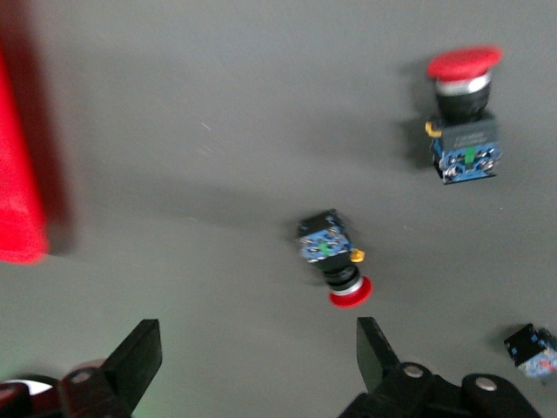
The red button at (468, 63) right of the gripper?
Yes
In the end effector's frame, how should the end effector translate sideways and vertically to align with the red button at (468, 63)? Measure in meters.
Right 0.122 m, up 0.148 m
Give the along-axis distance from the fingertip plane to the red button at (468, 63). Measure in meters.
~0.048 m
